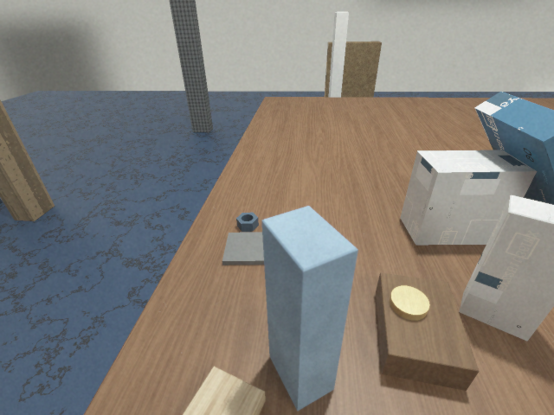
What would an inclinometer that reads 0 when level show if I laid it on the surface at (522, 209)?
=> 1°
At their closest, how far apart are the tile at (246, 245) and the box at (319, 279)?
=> 0.10 m
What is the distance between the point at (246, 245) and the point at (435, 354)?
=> 0.22 m
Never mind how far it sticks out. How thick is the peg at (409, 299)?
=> 0.03 m
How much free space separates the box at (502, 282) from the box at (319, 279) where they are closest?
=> 0.15 m
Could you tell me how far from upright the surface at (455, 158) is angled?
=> 90°
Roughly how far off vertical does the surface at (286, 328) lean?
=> 0°
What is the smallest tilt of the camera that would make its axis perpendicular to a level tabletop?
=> 57°
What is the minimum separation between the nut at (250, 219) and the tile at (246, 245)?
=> 0.01 m
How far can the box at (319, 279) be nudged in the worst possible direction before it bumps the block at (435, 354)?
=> 0.04 m
